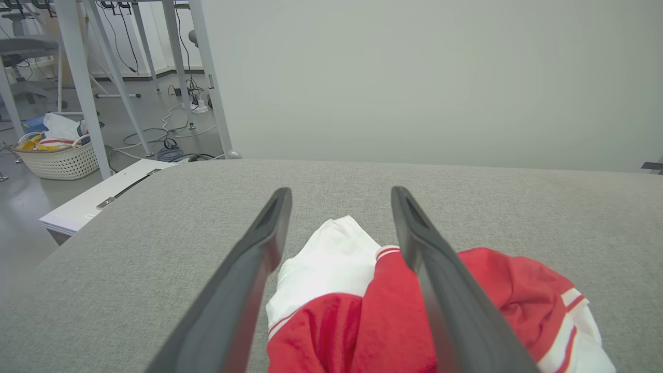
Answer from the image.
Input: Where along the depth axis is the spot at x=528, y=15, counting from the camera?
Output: 47.8 centimeters or so.
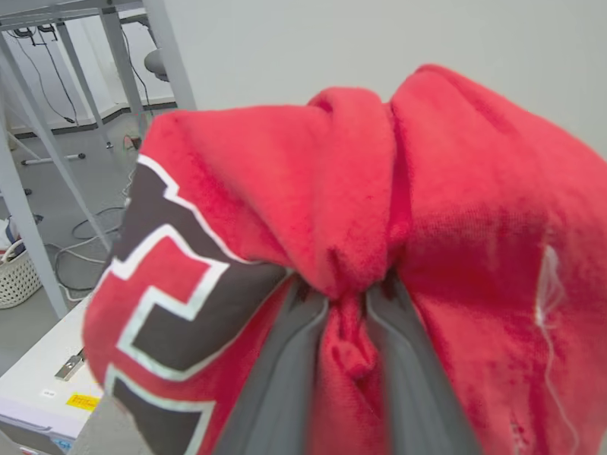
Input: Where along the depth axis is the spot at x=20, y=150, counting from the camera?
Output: 242.5 centimeters or so.
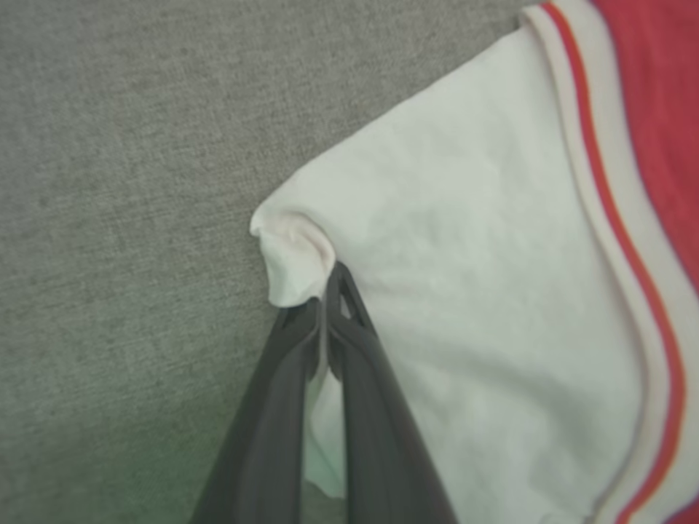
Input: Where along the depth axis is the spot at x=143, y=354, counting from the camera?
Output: 8.4 centimeters or so.
